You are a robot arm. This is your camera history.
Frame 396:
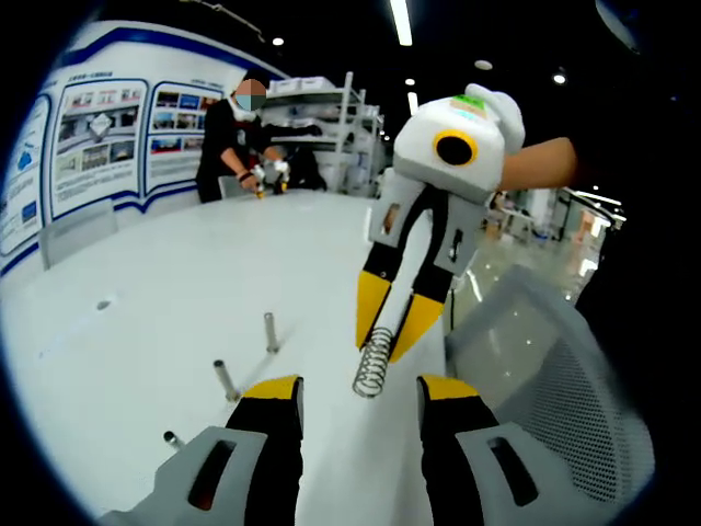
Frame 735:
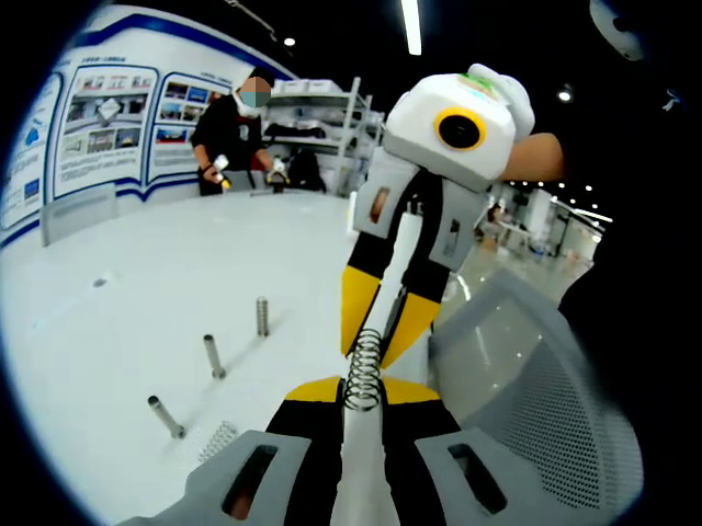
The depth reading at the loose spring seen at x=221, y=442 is 13.6 cm.
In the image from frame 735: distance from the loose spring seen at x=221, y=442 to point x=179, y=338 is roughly 16.2 cm
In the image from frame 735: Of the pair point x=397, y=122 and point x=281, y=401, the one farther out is point x=281, y=401.
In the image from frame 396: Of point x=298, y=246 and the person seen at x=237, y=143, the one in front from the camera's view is point x=298, y=246.
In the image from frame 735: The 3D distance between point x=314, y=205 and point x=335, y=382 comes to 122.5 cm.
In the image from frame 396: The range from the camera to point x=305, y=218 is 91.2 cm.
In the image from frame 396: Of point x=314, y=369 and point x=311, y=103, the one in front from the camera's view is point x=314, y=369.
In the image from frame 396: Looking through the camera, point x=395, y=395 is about 24.0 cm away.
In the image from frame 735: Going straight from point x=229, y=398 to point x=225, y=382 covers 2.2 cm.
